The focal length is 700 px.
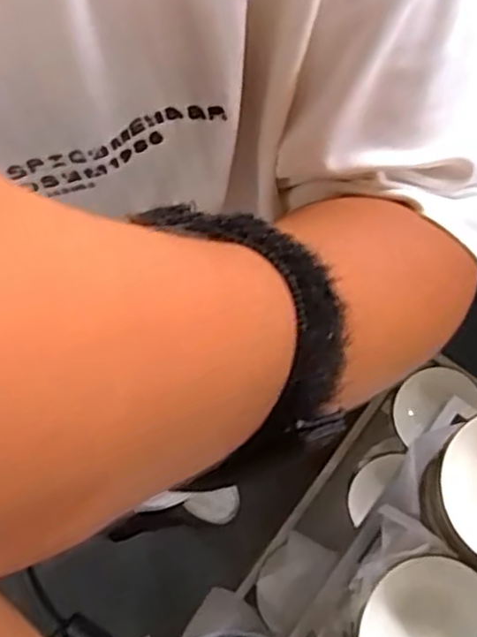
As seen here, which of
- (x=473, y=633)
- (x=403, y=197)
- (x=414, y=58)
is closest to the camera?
(x=414, y=58)

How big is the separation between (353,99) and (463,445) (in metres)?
0.576

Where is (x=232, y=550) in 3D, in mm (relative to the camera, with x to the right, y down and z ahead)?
(-8, 471, 1438)

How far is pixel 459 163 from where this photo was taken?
0.242 metres

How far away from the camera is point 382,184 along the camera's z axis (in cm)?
24.4

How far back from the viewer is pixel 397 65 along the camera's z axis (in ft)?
0.723

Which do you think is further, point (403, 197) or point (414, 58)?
point (403, 197)

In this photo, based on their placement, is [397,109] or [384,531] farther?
[384,531]

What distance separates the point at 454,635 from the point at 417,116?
609 millimetres

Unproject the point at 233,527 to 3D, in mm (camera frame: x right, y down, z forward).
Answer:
(-7, 432, 1466)

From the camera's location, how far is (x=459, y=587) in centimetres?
68.2

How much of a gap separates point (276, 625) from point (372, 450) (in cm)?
32.6

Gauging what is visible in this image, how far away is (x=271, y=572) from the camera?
3.888 feet

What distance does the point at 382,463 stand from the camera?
120.4cm

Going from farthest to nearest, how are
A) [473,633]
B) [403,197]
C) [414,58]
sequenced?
[473,633] → [403,197] → [414,58]

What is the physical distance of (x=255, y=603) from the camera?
3.880 ft

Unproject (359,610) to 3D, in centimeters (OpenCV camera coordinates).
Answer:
(11.5, 27.7, 66.1)

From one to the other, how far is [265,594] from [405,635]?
479mm

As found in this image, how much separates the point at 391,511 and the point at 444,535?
0.057 m

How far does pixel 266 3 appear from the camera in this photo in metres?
0.207

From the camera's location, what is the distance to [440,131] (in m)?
0.237

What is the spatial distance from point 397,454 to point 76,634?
0.798 m

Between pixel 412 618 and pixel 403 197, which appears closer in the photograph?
pixel 403 197
